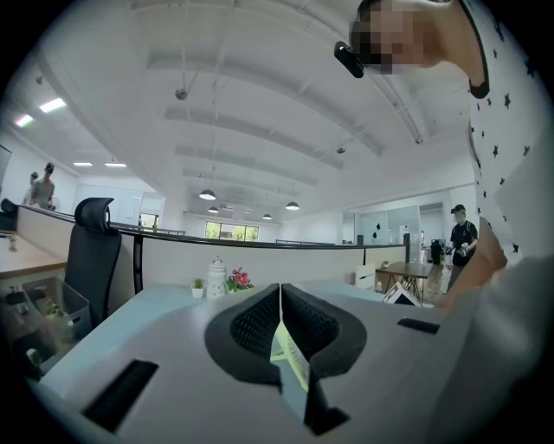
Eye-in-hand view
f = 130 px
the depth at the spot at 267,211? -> About 662.1 centimetres
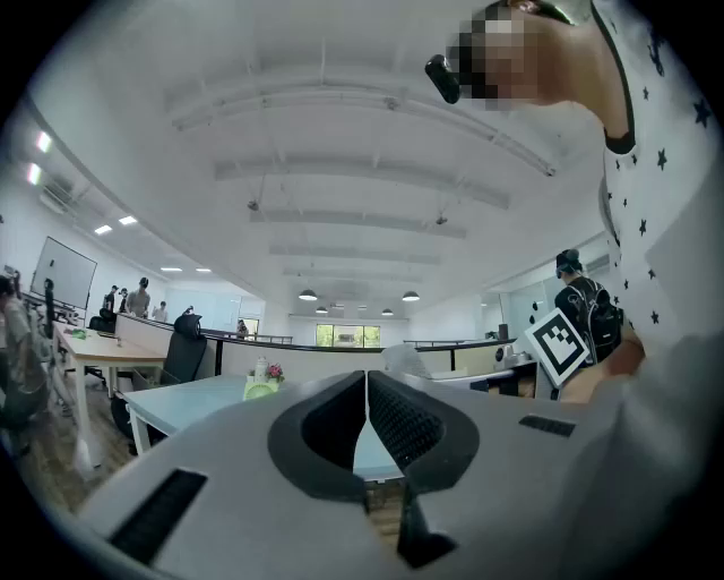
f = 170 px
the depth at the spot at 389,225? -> About 383.0 centimetres
